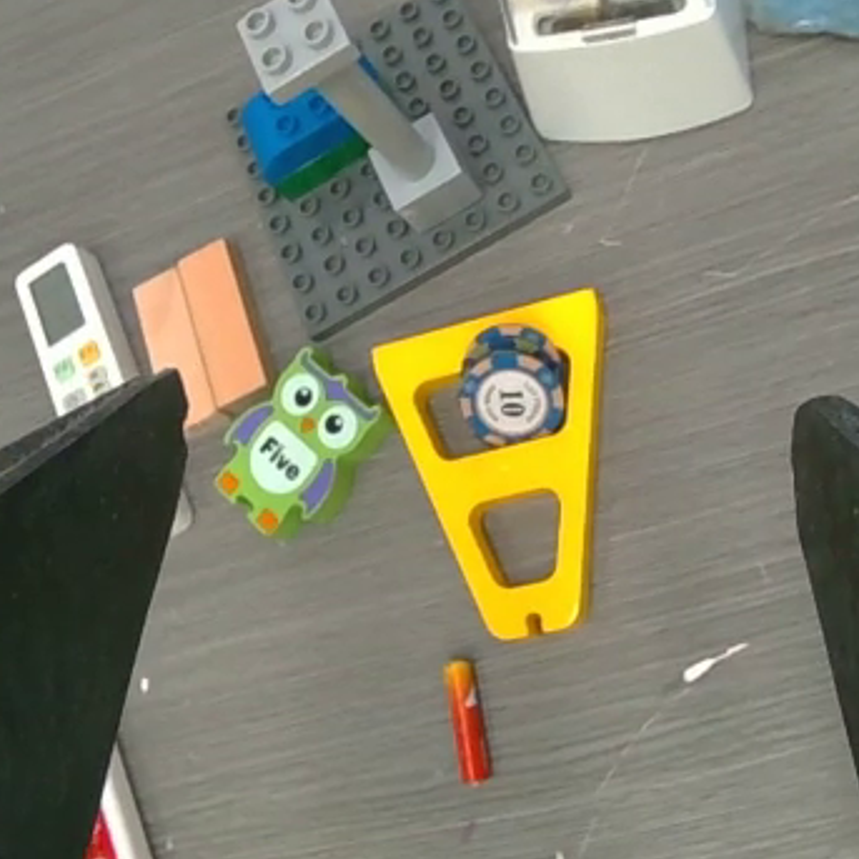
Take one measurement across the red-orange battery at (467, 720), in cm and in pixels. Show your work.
True span ≈ 4.4 cm
Endpoints: (457, 659), (478, 783)
Span in pixels = √((478 − 457)² + (783 − 659)²) = 126 px
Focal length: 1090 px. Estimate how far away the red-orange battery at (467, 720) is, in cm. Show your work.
Distance = focal length × true span / span in pixels = 1090 × 4.4 / 126 = 38.1 cm
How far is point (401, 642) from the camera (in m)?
0.42
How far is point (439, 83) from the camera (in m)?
0.48
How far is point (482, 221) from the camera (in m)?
0.46
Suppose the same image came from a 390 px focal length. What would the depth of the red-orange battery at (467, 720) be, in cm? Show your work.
Distance = focal length × true span / span in pixels = 390 × 4.4 / 126 = 13.6 cm
